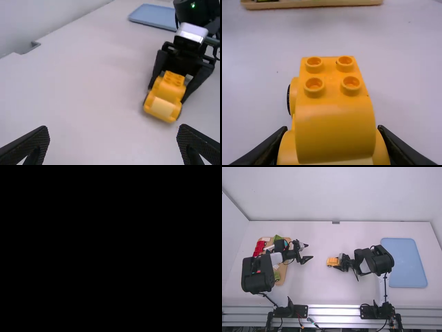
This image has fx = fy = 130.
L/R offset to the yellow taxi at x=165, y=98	8 cm right.
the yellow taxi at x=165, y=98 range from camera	22 cm.
